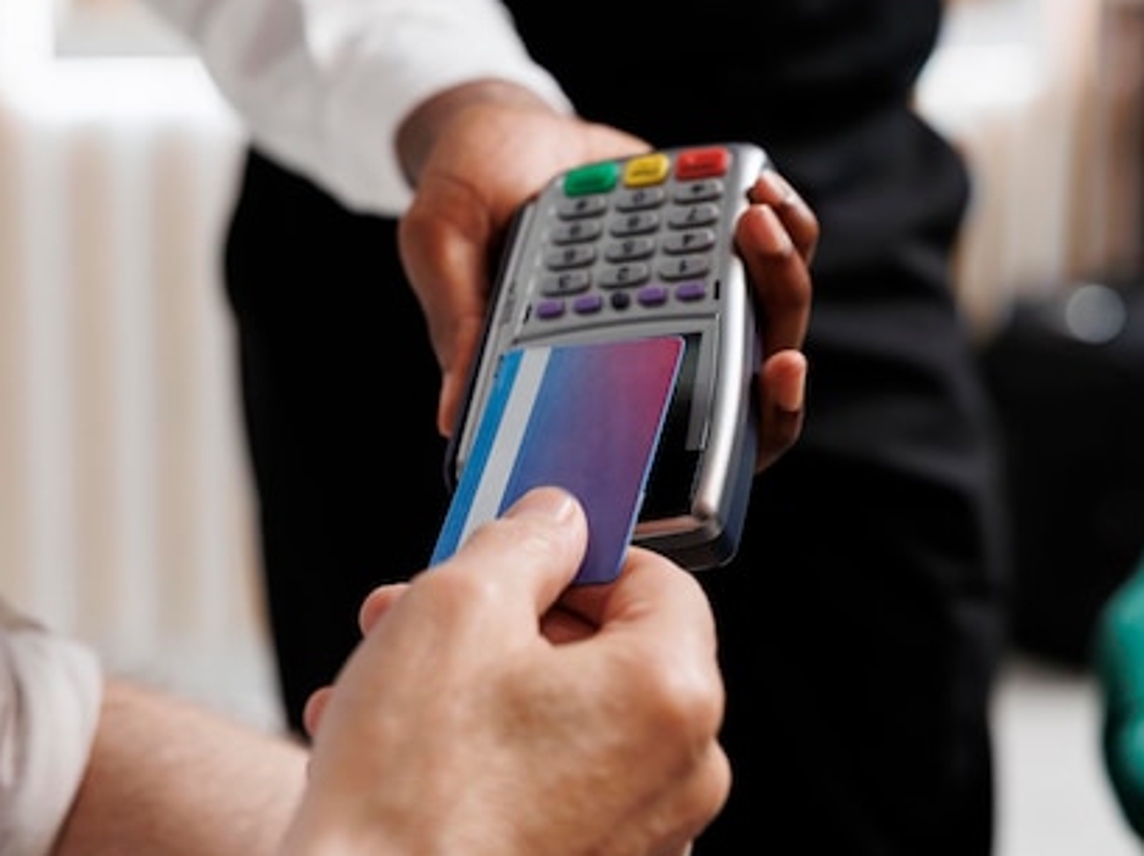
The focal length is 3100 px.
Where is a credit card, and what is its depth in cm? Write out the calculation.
Position in the image: (569, 440)
Edges: (434, 563), (678, 337)
Size in the image = sqrt((678 - 434)**2 + (563 - 337)**2) = 333 px
True size ~ 9.2 cm
Depth = focal length * true size / size in the image = 3100 * 9.2 / 333 = 85.6 cm
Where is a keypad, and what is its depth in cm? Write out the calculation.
Position in the image: (633, 236)
Edges: (530, 306), (731, 177)
Size in the image = sqrt((731 - 530)**2 + (306 - 177)**2) = 239 px
True size ~ 7.1 cm
Depth = focal length * true size / size in the image = 3100 * 7.1 / 239 = 92.1 cm
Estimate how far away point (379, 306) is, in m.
1.168
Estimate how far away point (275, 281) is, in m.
1.192
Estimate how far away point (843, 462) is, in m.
1.199
